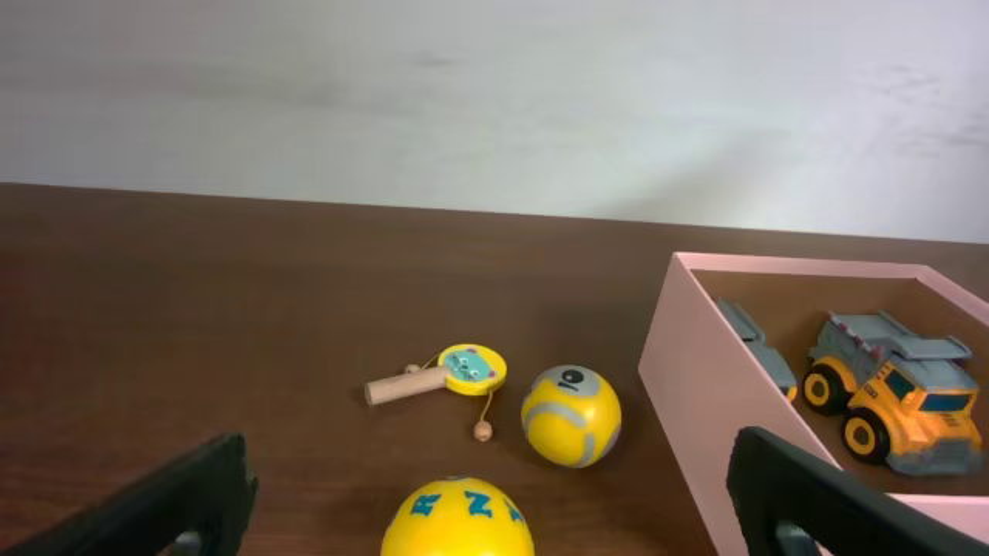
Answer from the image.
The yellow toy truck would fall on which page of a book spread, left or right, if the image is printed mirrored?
left

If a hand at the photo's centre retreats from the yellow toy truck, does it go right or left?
left

